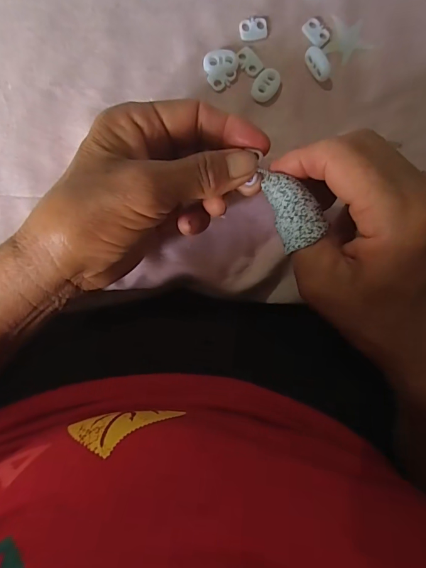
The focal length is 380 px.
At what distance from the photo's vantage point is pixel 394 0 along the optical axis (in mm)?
258

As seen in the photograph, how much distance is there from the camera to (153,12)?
247mm

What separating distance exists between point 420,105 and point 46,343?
30.1 centimetres

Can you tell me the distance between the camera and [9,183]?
0.24 metres

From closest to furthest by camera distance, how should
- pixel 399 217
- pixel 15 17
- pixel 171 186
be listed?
pixel 399 217 → pixel 171 186 → pixel 15 17

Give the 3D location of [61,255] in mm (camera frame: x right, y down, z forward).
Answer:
(-70, -13, 176)

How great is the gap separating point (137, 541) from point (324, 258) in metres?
0.14

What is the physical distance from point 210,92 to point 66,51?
9.4cm

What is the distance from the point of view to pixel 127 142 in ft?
0.62

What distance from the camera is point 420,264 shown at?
165mm

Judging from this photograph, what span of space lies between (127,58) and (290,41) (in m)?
0.11

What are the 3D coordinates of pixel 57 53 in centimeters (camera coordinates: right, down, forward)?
(-9.9, -14.6, 24.2)

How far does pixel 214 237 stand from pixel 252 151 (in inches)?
2.62

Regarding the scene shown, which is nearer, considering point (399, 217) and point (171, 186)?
point (399, 217)

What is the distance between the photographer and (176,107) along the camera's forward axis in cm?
19.6

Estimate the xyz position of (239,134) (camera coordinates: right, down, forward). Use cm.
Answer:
(1.4, -7.8, 19.8)

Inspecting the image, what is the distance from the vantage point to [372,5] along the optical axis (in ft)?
0.84

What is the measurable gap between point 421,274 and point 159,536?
0.14 m

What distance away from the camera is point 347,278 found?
0.18 meters

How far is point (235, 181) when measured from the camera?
0.20m

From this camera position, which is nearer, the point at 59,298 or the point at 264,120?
the point at 59,298

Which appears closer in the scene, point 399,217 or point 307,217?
point 399,217

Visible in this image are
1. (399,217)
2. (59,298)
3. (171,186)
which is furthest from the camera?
(59,298)
